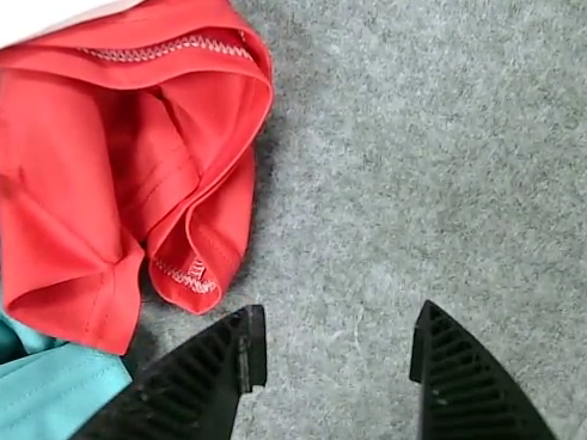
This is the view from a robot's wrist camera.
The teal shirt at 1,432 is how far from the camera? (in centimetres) 18.4
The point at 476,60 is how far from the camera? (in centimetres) 24.5
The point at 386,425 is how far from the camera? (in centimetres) 25.7
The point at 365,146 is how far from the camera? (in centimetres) 24.2
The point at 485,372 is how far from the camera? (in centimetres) 10.3
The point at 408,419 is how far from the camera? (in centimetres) 25.7
